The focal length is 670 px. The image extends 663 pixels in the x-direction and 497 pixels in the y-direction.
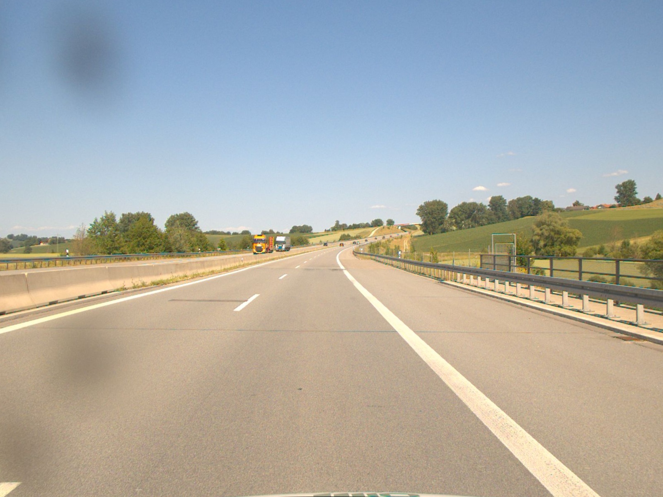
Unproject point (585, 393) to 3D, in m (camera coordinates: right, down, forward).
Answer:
(2.77, 1.50, 7.29)

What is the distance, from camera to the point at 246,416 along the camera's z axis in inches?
242

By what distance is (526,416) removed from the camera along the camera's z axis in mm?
6242

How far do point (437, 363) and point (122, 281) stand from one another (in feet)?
54.6

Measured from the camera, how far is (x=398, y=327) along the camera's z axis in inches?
516

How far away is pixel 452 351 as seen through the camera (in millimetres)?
10140

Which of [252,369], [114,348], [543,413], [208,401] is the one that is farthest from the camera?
[114,348]

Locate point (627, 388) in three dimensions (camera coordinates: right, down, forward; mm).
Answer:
(3343, 1501, 7553)

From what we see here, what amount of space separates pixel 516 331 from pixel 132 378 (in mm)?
7545

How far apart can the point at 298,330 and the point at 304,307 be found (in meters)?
4.91

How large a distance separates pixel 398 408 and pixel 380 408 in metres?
0.21

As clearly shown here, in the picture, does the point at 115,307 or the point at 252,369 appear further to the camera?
the point at 115,307

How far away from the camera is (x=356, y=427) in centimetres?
583

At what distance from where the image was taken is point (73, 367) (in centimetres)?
856

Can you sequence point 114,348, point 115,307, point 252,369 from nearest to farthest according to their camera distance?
1. point 252,369
2. point 114,348
3. point 115,307

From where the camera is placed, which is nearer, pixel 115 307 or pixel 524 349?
pixel 524 349

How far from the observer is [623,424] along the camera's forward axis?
19.6 feet

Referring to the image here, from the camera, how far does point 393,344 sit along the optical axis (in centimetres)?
1094

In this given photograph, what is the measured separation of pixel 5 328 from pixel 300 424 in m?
8.78

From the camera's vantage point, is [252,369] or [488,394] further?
[252,369]

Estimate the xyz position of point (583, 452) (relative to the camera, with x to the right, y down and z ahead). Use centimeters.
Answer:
(193, 149, 513)

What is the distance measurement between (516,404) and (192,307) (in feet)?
39.0

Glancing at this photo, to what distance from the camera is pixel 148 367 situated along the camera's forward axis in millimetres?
8595
